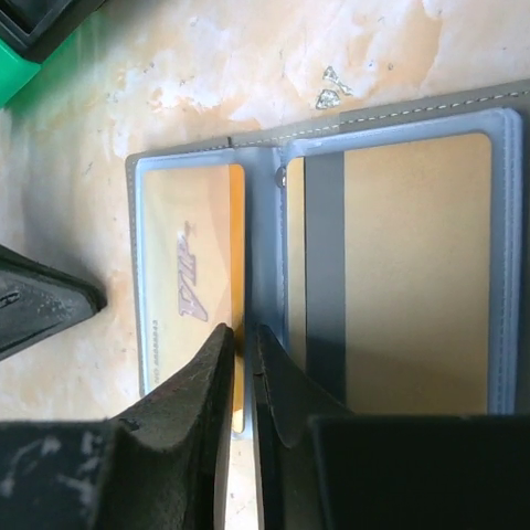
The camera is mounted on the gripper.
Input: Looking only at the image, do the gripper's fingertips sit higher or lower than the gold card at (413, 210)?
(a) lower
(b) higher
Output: a
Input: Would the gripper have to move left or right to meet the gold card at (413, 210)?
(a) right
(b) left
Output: a
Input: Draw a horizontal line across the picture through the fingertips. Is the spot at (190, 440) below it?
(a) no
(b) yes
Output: b
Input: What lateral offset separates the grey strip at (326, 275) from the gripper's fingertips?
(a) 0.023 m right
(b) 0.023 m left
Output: a
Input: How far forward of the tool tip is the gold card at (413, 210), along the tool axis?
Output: 0.005 m
